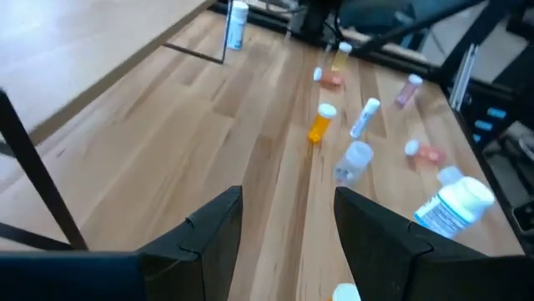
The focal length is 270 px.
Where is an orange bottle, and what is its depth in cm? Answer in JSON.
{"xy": [327, 111], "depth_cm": 39.0}
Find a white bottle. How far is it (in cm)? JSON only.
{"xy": [371, 107], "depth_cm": 41.9}
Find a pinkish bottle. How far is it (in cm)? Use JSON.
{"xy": [414, 82], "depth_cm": 54.3}
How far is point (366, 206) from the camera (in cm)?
8.6
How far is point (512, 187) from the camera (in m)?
1.944
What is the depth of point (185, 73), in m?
0.477
